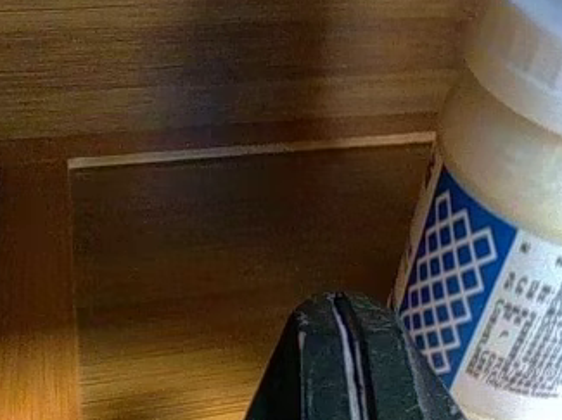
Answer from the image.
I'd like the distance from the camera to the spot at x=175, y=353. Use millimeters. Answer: 187 mm
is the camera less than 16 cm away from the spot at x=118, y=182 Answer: no
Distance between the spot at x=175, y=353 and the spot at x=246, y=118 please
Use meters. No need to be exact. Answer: 0.12 m
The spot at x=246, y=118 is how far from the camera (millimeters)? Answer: 278 mm
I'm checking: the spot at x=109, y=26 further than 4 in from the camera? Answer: yes
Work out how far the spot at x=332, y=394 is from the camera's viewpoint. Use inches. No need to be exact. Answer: 3 in
